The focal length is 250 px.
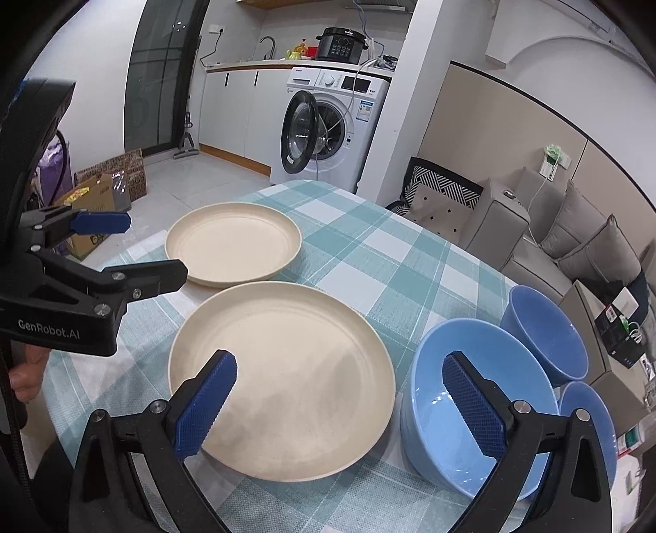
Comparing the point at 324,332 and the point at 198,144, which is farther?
the point at 198,144

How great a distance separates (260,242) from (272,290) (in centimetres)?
12.5

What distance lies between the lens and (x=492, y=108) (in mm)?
1087

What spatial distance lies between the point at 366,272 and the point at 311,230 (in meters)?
0.125

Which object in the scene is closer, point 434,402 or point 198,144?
point 434,402

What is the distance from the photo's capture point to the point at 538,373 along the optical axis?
0.581 ft

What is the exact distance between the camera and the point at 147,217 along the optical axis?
1.061 meters

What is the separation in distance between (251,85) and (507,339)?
6.830ft

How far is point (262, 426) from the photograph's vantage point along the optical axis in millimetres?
175

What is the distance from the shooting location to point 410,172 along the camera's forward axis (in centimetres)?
157.0

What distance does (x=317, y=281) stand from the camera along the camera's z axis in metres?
0.329

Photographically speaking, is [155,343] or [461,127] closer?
[155,343]

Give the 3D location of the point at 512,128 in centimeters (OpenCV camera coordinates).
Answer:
(109.4, -98.2, 107.9)

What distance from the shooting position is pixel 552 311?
289mm

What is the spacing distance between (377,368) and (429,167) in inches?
65.18

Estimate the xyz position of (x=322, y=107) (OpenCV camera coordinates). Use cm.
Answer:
(-9.6, -96.3, 112.3)

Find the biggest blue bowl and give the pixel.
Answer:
(462, 418)

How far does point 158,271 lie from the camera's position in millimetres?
106
